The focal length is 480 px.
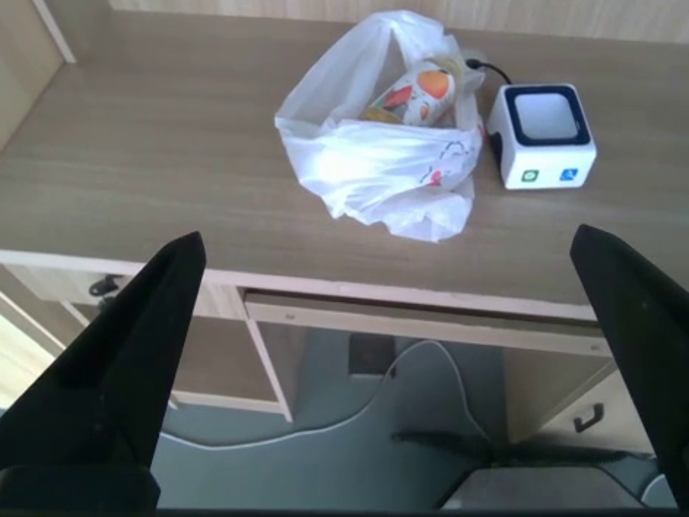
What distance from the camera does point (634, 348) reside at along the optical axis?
10.1 cm

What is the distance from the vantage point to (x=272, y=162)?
1.920ft

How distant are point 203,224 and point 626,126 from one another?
1.817 feet

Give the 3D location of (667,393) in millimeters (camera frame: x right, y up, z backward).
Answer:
(62, -26, -91)

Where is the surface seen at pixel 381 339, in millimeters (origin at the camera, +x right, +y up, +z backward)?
(94, -204, -1201)

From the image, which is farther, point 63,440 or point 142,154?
point 142,154

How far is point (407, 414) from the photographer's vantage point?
1.107 m

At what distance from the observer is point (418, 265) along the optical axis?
50.5cm

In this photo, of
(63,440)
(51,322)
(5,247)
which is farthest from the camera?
(51,322)

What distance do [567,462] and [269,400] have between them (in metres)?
0.671

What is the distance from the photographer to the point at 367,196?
448 millimetres

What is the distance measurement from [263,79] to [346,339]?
0.719 m

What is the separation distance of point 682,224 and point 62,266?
69.2 centimetres

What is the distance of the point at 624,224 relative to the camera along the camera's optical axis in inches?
21.34

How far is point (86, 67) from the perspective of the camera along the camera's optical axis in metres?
0.684

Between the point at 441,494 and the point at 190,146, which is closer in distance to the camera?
the point at 190,146

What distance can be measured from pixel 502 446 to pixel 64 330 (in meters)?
0.909

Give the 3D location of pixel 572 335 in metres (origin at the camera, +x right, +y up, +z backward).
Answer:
(0.272, -0.092, -0.569)

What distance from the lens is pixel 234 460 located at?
41.29 inches

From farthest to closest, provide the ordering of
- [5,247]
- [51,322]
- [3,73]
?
[51,322], [3,73], [5,247]

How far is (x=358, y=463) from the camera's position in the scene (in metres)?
1.044

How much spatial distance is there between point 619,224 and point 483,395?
69.4cm

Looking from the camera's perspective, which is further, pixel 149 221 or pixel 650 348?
pixel 149 221
